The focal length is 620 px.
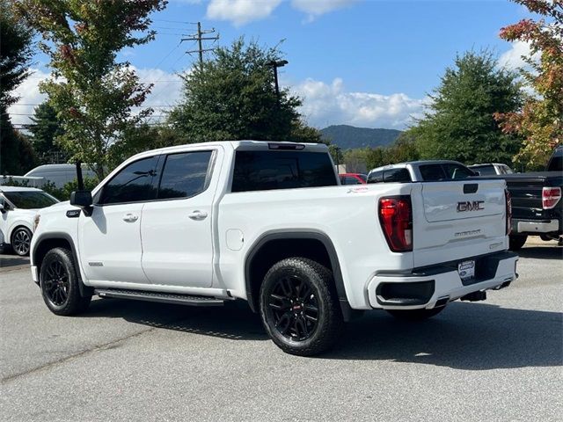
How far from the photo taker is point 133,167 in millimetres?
7004

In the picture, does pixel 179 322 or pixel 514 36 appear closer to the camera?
pixel 179 322

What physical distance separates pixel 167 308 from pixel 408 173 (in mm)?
7766

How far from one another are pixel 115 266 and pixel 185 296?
1072mm

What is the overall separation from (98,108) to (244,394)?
43.5 ft

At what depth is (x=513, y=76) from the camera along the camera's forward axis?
88.8ft

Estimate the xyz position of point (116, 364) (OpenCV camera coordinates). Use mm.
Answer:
(-1476, 1374, 5551)

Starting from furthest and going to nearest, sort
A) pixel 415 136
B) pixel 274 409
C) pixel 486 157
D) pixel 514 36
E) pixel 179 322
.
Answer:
pixel 415 136 → pixel 486 157 → pixel 514 36 → pixel 179 322 → pixel 274 409

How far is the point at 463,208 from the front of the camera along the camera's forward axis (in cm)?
534

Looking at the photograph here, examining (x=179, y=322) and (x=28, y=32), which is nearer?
(x=179, y=322)

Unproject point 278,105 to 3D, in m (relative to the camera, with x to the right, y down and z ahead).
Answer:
(-0.13, -4.61, 27.19)

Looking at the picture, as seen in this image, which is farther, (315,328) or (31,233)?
(31,233)

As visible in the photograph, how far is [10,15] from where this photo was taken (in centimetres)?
1861

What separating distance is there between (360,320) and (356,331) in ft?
1.62

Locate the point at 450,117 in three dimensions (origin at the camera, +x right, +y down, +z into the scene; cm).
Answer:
(756, -418, 2767)

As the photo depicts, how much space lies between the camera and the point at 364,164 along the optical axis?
6731 cm

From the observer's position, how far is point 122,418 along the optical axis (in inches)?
168

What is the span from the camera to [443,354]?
5.43 metres

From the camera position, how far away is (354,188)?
505 centimetres

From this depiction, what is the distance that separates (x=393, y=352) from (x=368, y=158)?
5363cm

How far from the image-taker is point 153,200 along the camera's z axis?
6.61 metres

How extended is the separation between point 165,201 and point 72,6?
11.7 m

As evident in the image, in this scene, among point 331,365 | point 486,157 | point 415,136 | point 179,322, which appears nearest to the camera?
point 331,365
